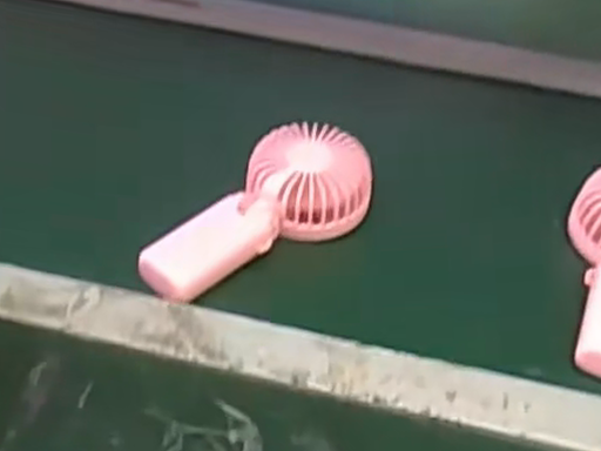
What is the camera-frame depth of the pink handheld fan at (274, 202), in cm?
59.6
